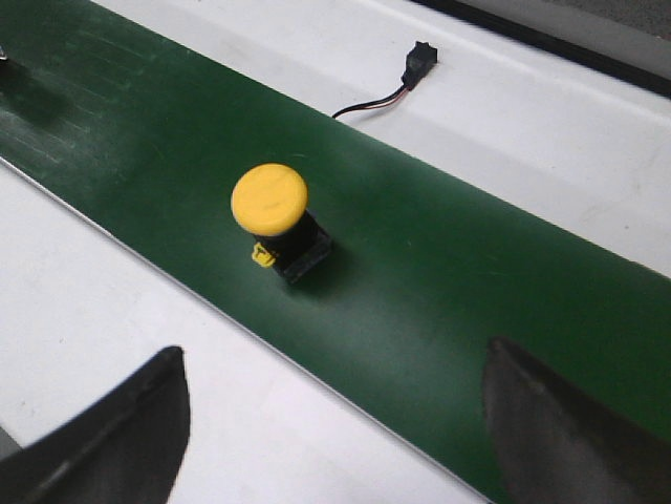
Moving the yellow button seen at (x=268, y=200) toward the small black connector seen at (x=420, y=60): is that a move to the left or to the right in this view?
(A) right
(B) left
A
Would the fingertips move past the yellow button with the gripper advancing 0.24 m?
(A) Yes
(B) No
A
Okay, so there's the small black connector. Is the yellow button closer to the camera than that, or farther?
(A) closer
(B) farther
A
